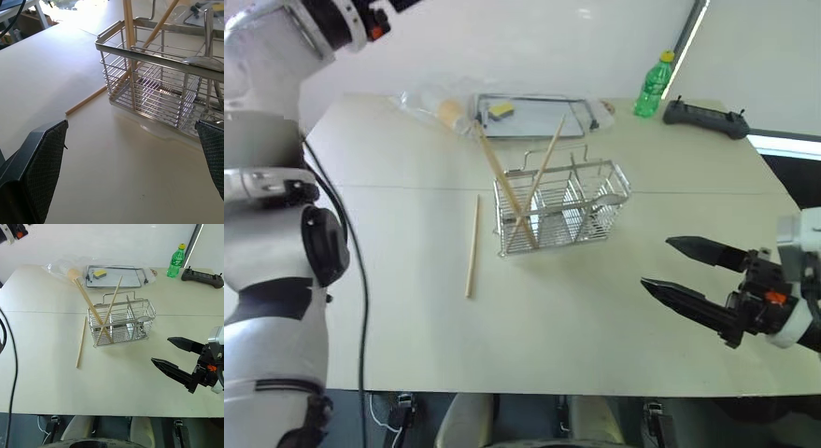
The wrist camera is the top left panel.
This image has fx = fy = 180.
Check if the metal spoon at (202, 65) is closer to camera than the point at (77, 55). Answer: yes
How much farther into the scene does the point at (81, 50) lie than the point at (167, 147)? A rough figure will do. Answer: 27 cm
Judging by depth only, is the point at (69, 25) nearer to the viewer than the point at (129, 114)? Answer: no
What's the depth of the point at (100, 116) in this frame? A rough figure will do. Answer: 36 cm
The point at (127, 38): more than 60 cm from the lens or not? Answer: no
